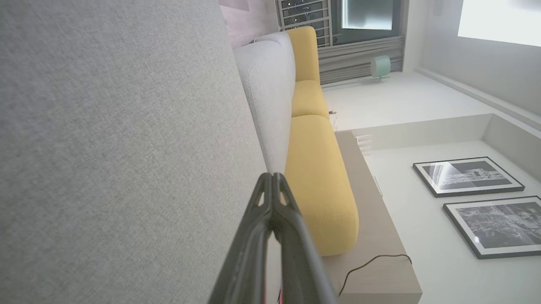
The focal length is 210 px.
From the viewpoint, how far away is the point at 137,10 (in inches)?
6.72

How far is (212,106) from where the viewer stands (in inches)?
10.92

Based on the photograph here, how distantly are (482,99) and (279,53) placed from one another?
2.271 meters

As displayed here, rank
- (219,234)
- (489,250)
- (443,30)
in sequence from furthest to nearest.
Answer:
1. (443,30)
2. (489,250)
3. (219,234)

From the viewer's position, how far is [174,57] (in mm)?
211

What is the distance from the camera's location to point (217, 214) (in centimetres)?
26.0

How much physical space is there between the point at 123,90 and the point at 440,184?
200.4 cm

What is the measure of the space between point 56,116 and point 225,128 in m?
0.202

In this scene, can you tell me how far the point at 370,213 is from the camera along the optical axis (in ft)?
3.806

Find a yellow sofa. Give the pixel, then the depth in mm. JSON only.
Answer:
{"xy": [316, 176], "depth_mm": 1056}

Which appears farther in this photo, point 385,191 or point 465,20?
point 465,20

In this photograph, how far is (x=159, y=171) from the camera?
0.590 feet

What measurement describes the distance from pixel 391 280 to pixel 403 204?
823 mm

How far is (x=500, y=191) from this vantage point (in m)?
1.393

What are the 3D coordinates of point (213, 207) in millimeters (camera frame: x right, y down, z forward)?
(-70, 57, 254)

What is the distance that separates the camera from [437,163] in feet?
5.748

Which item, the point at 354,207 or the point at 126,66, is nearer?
the point at 126,66

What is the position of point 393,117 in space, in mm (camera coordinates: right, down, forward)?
(1254, -445, 2094)
